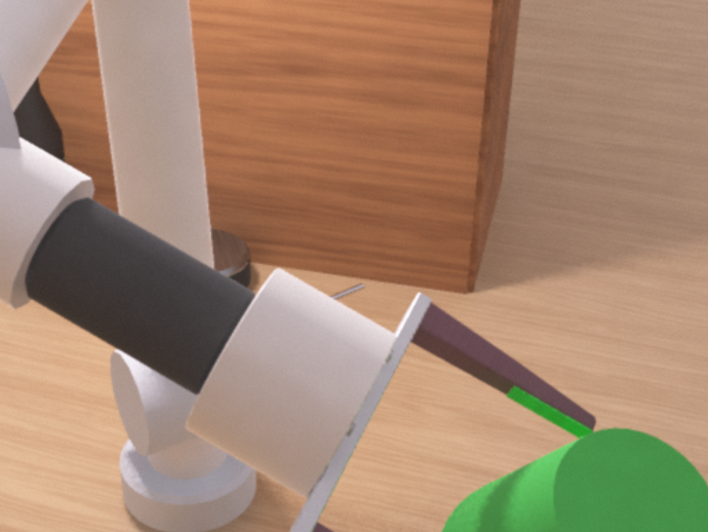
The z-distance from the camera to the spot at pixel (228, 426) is 42 centimetres.
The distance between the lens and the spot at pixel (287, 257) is 111 centimetres.
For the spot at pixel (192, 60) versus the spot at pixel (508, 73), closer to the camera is the spot at pixel (192, 60).
